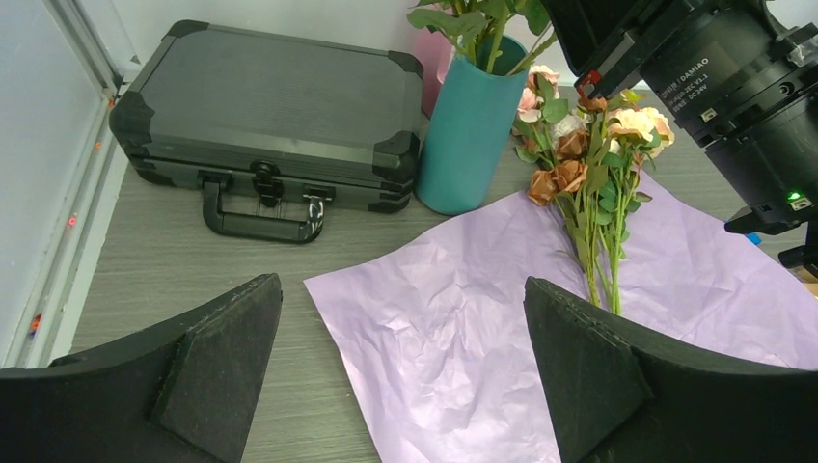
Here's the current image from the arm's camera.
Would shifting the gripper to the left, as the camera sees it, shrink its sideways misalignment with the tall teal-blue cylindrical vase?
No
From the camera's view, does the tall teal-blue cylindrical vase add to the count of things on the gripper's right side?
Yes
